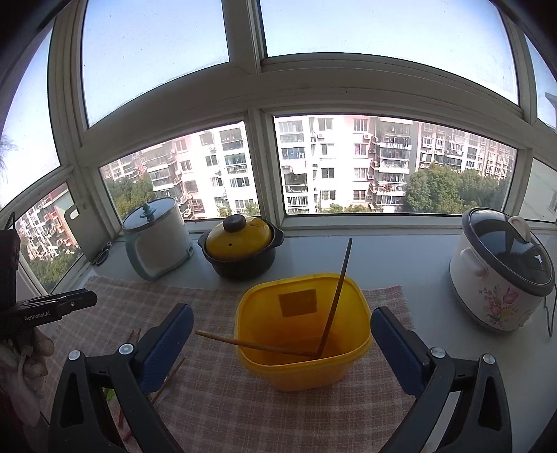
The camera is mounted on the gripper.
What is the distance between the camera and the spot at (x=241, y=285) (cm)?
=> 45.7
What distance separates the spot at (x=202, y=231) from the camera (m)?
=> 0.643
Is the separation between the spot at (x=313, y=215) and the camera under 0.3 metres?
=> no
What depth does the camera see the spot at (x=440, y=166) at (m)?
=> 0.457
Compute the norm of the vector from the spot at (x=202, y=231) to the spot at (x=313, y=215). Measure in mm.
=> 343
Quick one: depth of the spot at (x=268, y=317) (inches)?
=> 11.2
